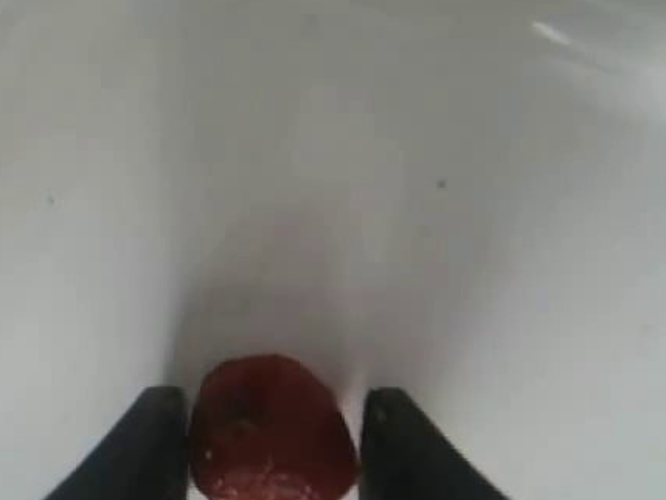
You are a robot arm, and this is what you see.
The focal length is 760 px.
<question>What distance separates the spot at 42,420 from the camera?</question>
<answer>4.9 in</answer>
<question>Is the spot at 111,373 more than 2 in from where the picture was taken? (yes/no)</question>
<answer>yes</answer>
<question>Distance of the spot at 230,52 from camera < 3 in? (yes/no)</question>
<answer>no</answer>
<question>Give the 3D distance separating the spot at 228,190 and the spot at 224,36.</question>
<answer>1.1 in</answer>
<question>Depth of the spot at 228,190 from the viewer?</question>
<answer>5.1 in</answer>
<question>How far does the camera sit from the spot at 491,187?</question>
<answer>5.4 in</answer>
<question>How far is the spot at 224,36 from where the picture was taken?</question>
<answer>5.2 in</answer>
